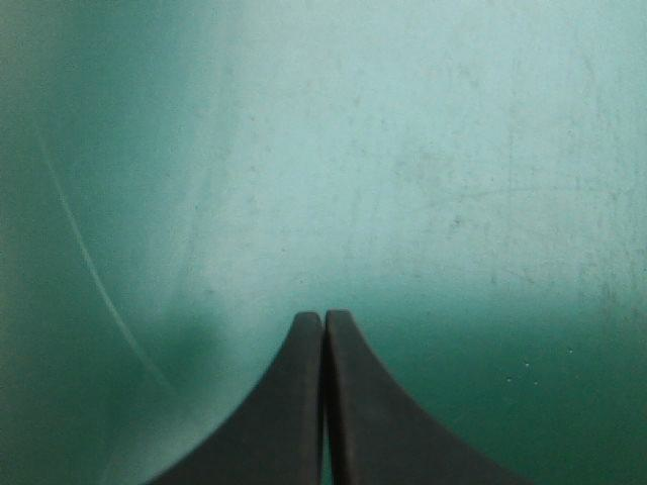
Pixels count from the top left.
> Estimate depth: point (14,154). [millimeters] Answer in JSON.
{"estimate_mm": 193}
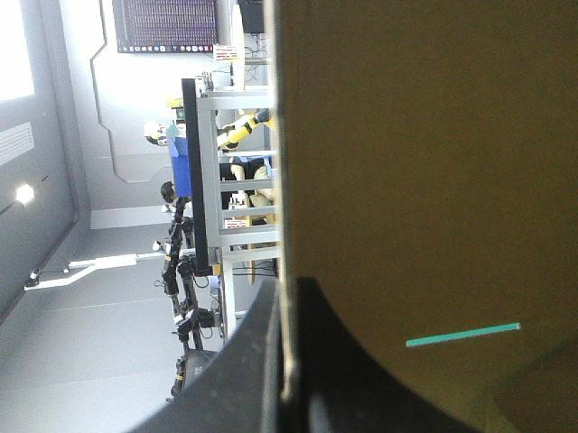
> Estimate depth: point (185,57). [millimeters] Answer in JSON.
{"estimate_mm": 4573}
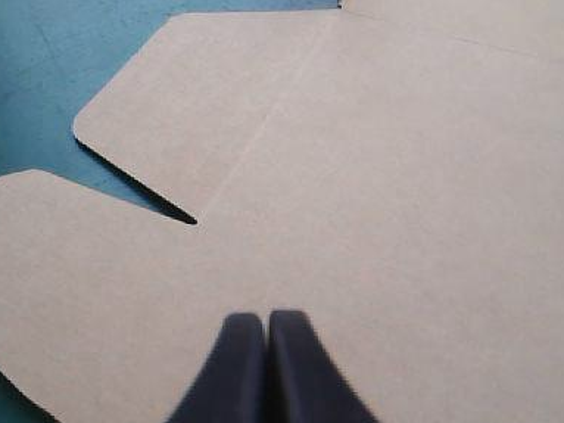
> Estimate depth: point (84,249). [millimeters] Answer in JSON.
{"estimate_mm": 318}
